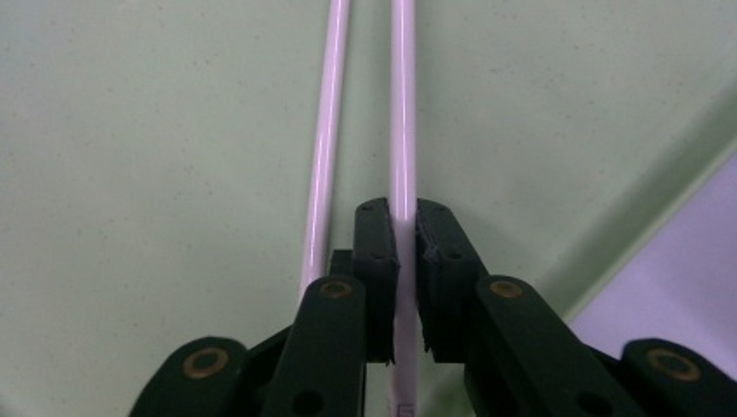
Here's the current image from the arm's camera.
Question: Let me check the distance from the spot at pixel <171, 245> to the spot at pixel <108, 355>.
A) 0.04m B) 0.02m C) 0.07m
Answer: A)

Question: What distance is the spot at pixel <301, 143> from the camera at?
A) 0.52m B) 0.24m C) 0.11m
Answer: C)

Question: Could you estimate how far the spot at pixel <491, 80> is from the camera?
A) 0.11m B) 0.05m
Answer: A)

